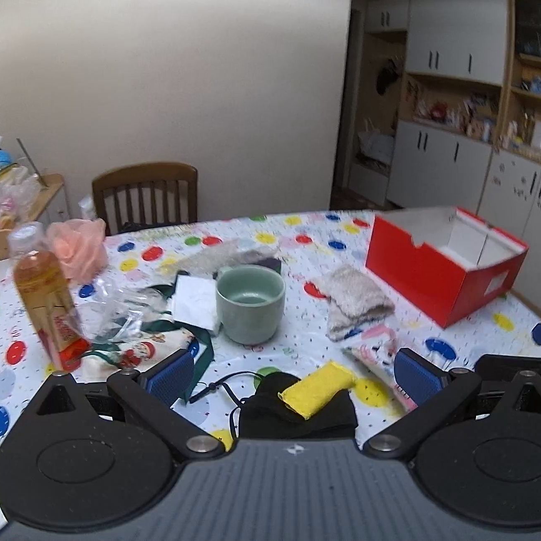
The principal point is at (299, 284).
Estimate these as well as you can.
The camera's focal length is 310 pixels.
Q: Along the camera axes (x right, y down, z forward), how far is the green ceramic cup from the camera in each direction? Give signed values in centimeters.
A: (-6.3, 2.0, 43.8)
Q: Report the vector from the camera to the yellow sponge as three numbers in centimeters, with axes x right, y down, z forward.
A: (1.1, 12.8, 31.7)
